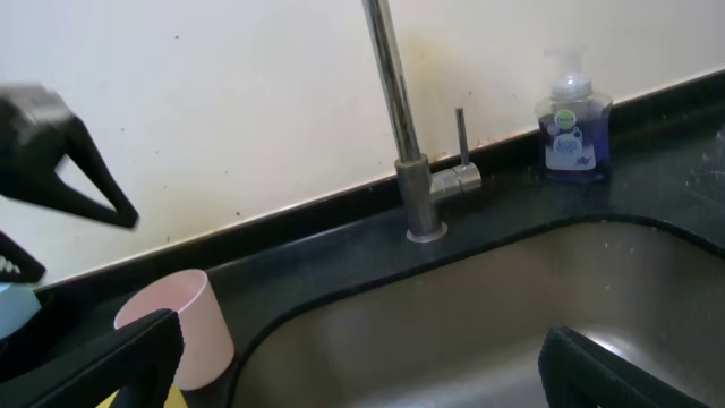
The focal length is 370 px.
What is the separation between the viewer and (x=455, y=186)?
38.8 cm

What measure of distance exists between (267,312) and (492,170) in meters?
0.329

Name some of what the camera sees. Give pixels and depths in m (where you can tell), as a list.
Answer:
- faucet (410,170): 0.377 m
- soap bottle (577,130): 0.410 m
- pink cup (186,324)

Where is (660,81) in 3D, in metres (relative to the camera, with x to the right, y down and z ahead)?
(0.402, -0.169, 0.492)

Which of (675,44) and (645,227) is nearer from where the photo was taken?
(645,227)

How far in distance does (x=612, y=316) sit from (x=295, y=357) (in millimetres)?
319

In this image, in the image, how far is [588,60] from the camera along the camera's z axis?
0.469 m

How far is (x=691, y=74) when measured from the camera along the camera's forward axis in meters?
0.494

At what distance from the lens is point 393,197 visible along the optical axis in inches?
19.00

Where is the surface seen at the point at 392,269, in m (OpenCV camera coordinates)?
(0.032, 0.062, 0.377)

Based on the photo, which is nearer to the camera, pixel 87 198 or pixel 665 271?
pixel 87 198

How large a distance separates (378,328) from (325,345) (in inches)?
2.21

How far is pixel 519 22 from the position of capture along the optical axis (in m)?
0.440

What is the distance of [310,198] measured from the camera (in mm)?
486

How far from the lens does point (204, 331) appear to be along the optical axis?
294 millimetres

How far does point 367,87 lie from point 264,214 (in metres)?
0.208

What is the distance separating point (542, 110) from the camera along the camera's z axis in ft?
1.425

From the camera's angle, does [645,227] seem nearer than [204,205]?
Yes
